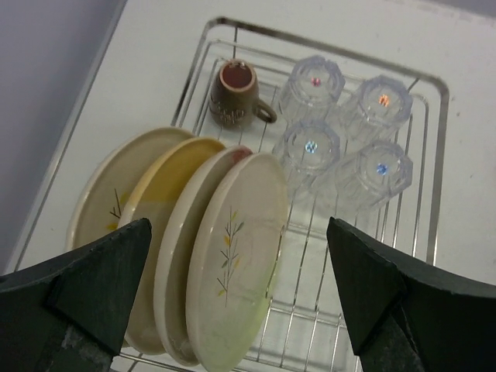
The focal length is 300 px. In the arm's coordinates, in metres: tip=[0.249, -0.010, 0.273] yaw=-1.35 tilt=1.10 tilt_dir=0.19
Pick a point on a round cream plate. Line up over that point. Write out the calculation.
Round cream plate: pixel (236, 243)
Where the gripper would land: (232, 250)
Offset right in the picture ≈ 0.003 m
Offset up in the picture ≈ 0.005 m
Picture right, in the arm's axes = (cos(yaw), sin(yaw)) = (cos(-1.35), sin(-1.35)) = (0.219, -0.976)
Picture up, in the arm's axes = (-sin(yaw), cos(yaw)) = (0.976, 0.219)
Move = offset right × picture right + offset up × picture up = 0.003 × (0.219, -0.976) + 0.005 × (0.976, 0.219) = (0.006, -0.002) m
Target = tip + move = (0.249, -0.010) + (0.006, -0.002) = (0.255, -0.012) m
Length of the move = √(0.006² + (-0.002)²) = 0.006 m
Lined up before moving (within 0.02 m)? 0.006 < 0.02, so yes
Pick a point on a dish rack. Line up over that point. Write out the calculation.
Dish rack: pixel (302, 336)
Where the gripper would land: (232, 250)
Offset right in the picture ≈ 0.096 m
Offset up in the picture ≈ -0.102 m
Picture right, in the arm's axes = (cos(yaw), sin(yaw)) = (cos(-1.35), sin(-1.35)) = (0.219, -0.976)
Picture up, in the arm's axes = (-sin(yaw), cos(yaw)) = (0.976, 0.219)
Move = offset right × picture right + offset up × picture up = 0.096 × (0.219, -0.976) + (-0.102) × (0.976, 0.219) = (-0.079, -0.116) m
Target = tip + move = (0.249, -0.010) + (-0.079, -0.116) = (0.170, -0.126) m
Length of the move = √((-0.079)² + (-0.116)²) = 0.140 m
Lined up before moving (within 0.02 m)? 0.140 ≥ 0.02, so no
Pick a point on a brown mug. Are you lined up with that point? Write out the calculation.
Brown mug: pixel (235, 104)
Where the gripper would land: (232, 250)
Offset right in the picture ≈ 0.000 m
Offset up in the picture ≈ 0.171 m
Picture right, in the arm's axes = (cos(yaw), sin(yaw)) = (cos(-1.35), sin(-1.35)) = (0.219, -0.976)
Picture up, in the arm's axes = (-sin(yaw), cos(yaw)) = (0.976, 0.219)
Move = offset right × picture right + offset up × picture up = 0.000 × (0.219, -0.976) + 0.171 × (0.976, 0.219) = (0.167, 0.037) m
Target = tip + move = (0.249, -0.010) + (0.167, 0.037) = (0.416, 0.027) m
Length of the move = √(0.167² + 0.037²) = 0.171 m
Lined up (within 0.02 m)? 0.171 ≥ 0.02, so no
